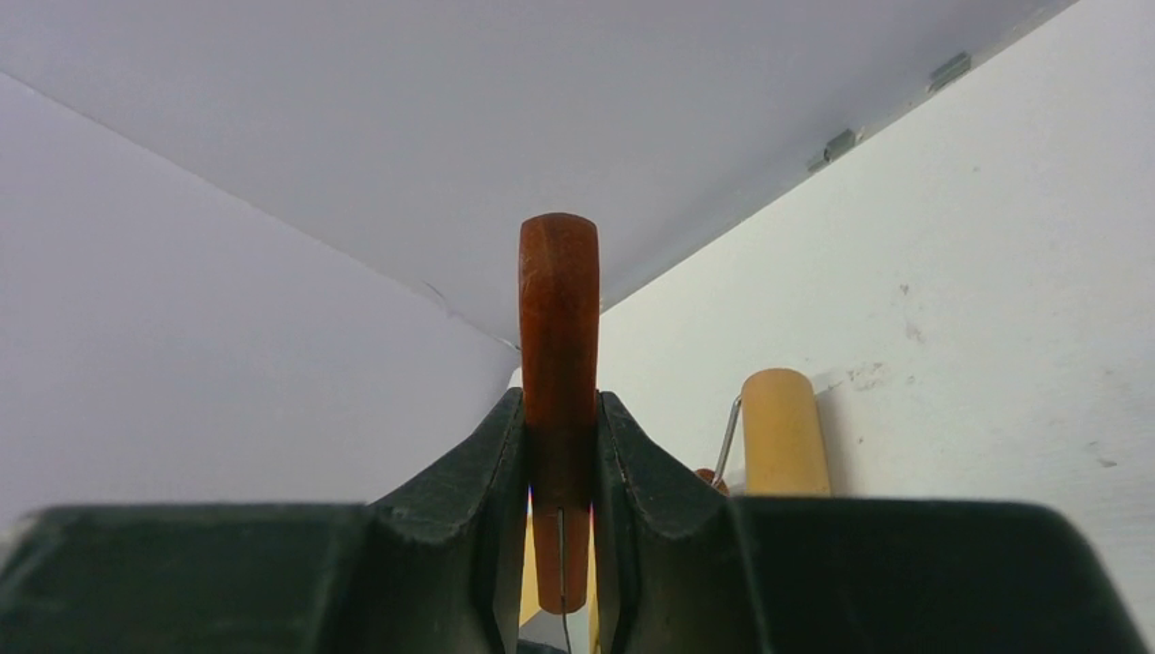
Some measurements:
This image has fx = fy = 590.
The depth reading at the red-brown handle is 0.10 meters.
